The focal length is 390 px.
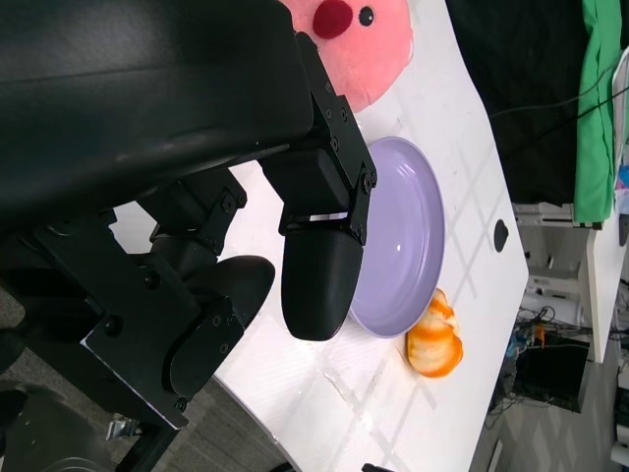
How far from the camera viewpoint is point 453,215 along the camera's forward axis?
1.780 ft

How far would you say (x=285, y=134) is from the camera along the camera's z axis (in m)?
0.089

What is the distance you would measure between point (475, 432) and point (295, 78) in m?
0.704

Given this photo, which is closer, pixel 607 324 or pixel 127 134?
pixel 127 134

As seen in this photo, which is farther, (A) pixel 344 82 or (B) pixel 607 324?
(B) pixel 607 324

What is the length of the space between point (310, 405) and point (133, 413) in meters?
0.286

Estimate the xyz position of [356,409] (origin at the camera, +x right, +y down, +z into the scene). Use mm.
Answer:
(37, 178, 397)

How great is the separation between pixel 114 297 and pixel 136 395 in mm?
21

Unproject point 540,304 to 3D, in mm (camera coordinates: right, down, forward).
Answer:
(1346, 418, 2366)

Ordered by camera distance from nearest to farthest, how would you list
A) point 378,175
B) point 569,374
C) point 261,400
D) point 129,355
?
1. point 129,355
2. point 261,400
3. point 378,175
4. point 569,374

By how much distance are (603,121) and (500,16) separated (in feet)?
1.057

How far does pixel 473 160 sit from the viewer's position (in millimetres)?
582

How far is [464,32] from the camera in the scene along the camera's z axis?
2.508ft

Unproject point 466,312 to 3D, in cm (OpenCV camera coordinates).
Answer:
(22.2, 11.6, 58.9)

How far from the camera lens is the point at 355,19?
0.208 meters

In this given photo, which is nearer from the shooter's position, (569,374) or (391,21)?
(391,21)

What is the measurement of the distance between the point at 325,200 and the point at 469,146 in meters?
0.507

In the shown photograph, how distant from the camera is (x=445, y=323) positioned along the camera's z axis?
46.0cm

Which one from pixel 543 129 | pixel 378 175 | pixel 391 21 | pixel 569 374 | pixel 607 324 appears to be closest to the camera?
pixel 391 21

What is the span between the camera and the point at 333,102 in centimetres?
12.5

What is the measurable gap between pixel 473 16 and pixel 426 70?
383mm

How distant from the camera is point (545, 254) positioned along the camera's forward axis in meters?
2.769

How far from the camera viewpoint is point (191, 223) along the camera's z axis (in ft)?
0.426
